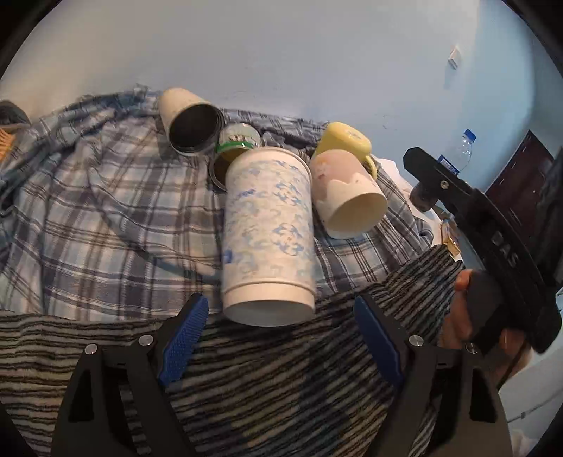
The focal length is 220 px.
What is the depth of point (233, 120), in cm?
40.1
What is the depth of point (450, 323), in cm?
12.5
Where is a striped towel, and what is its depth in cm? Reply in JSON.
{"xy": [303, 389], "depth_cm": 12.1}
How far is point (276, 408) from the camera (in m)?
0.108
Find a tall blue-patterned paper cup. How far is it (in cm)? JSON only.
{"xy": [268, 251], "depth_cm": 12.5}
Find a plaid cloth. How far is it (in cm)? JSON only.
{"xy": [112, 221], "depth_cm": 16.3}
